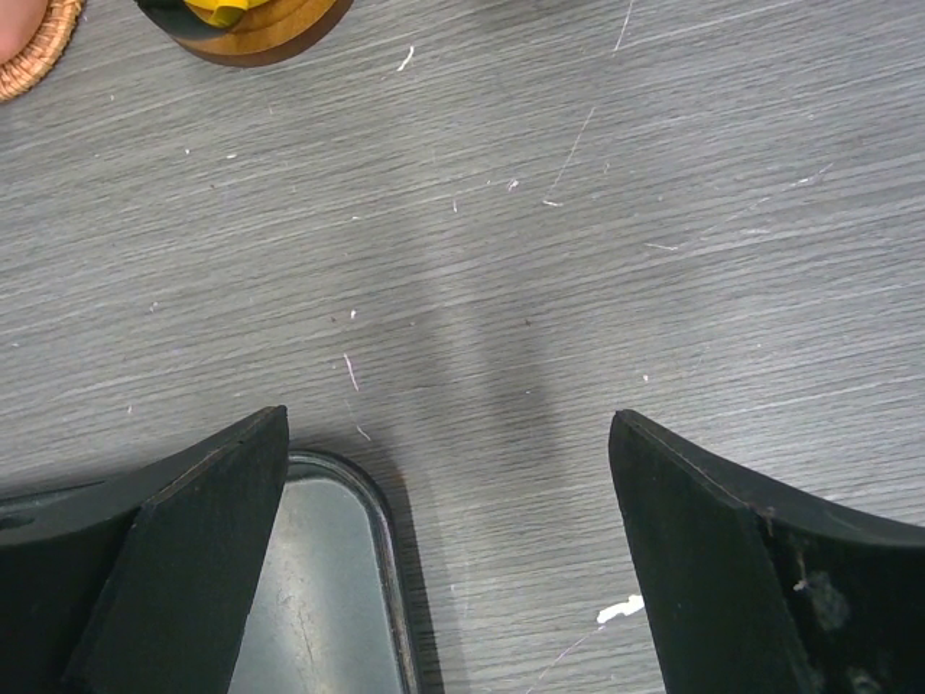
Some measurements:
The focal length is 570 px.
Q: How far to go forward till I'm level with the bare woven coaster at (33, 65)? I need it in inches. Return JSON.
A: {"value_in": 7.3}
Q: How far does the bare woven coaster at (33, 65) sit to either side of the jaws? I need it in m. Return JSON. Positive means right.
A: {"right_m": -0.191}
